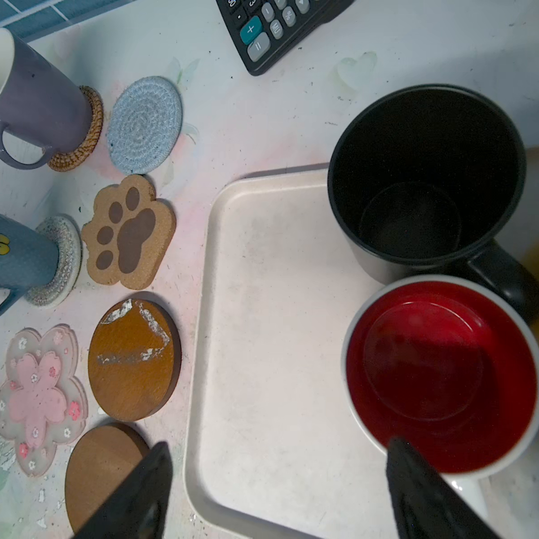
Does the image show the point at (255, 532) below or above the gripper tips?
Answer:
Below.
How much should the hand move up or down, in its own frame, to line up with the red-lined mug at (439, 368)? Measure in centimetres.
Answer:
Down: 5 cm.
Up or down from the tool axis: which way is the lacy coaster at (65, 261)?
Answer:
Down.
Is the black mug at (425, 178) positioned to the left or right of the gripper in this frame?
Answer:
Right.
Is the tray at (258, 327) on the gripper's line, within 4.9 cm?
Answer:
No.
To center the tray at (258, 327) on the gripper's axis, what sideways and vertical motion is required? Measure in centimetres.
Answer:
Left: 1 cm; down: 6 cm.
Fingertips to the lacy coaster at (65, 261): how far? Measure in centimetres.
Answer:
37 cm.
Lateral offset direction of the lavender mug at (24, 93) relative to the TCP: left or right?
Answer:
Left.
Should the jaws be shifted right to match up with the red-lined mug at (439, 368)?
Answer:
Yes.
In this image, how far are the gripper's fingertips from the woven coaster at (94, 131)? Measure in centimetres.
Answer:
42 cm.
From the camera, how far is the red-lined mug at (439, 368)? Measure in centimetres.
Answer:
20 cm.
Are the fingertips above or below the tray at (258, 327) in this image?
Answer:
Below.
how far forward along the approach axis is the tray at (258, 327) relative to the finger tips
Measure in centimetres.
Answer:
16 cm.
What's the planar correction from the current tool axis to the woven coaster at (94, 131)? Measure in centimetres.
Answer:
Left: 22 cm; up: 7 cm.
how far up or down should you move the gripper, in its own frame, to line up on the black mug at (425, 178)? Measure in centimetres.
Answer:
Up: 5 cm.
